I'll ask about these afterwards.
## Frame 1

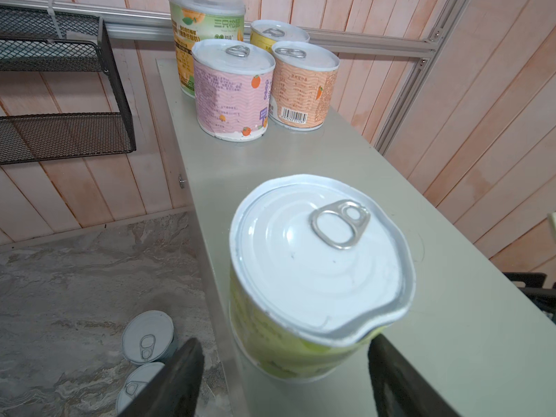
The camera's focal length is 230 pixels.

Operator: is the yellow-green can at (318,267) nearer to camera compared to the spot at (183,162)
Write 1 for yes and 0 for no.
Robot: 1
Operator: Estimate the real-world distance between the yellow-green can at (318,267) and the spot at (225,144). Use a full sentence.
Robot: From the yellow-green can at (318,267) to the spot at (225,144) it is 183 millimetres.
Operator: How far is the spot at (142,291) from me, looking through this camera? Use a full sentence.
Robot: From the lens, the spot at (142,291) is about 474 millimetres away.
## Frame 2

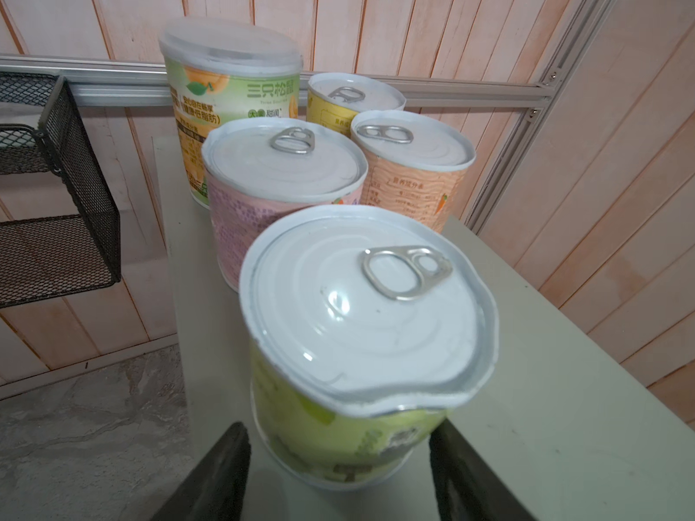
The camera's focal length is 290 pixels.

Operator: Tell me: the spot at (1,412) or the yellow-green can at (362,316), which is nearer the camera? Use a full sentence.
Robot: Between the spot at (1,412) and the yellow-green can at (362,316), the lens is nearest to the yellow-green can at (362,316).
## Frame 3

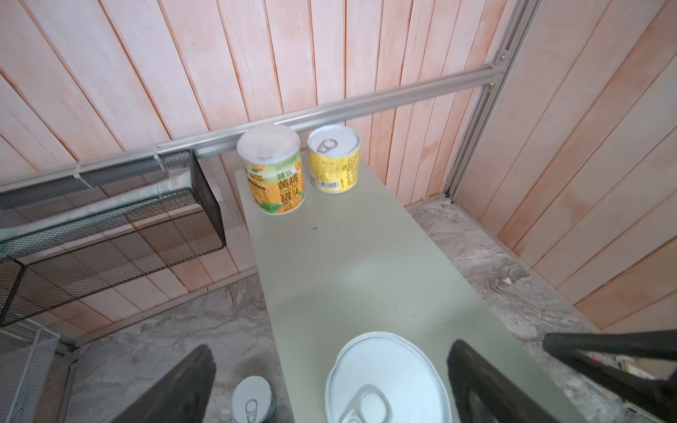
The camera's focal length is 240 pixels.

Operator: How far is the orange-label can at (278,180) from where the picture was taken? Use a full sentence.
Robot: The orange-label can at (278,180) is at a depth of 296 millimetres.
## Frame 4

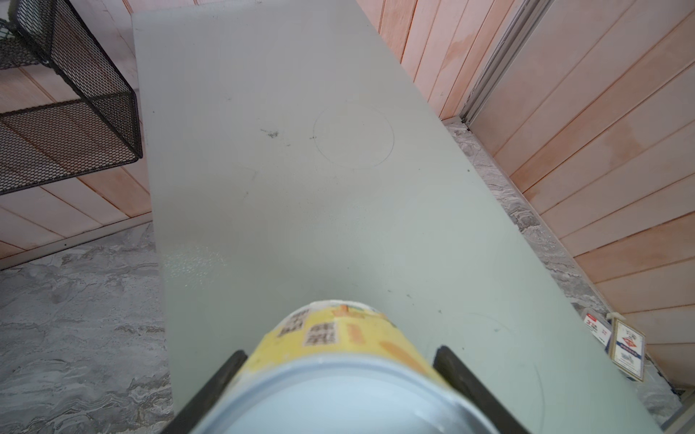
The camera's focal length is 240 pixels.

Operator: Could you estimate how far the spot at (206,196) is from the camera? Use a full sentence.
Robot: The camera depth at the spot at (206,196) is 150 millimetres.
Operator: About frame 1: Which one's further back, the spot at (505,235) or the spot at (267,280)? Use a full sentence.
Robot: Of the spot at (505,235) and the spot at (267,280), the more remote from the camera is the spot at (505,235).
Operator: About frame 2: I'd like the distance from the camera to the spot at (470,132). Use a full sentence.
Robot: Seen from the camera, the spot at (470,132) lies at a depth of 603 millimetres.
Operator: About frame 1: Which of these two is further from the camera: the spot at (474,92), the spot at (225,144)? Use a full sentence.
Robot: Between the spot at (474,92) and the spot at (225,144), the greater distance from the camera belongs to the spot at (474,92).
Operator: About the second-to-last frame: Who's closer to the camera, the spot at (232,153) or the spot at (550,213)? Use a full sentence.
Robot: In the comparison between the spot at (232,153) and the spot at (550,213), the closer to the camera is the spot at (232,153).
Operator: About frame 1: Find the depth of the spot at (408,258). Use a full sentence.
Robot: The z-distance from the camera to the spot at (408,258) is 92 millimetres.
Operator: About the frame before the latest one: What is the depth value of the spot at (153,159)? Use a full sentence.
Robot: The spot at (153,159) has a depth from the camera of 382 millimetres.
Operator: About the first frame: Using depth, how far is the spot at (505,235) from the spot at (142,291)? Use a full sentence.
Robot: The spot at (505,235) and the spot at (142,291) are 872 millimetres apart.
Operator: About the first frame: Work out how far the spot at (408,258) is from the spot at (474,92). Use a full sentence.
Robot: The spot at (474,92) lies at a distance from the spot at (408,258) of about 730 millimetres.
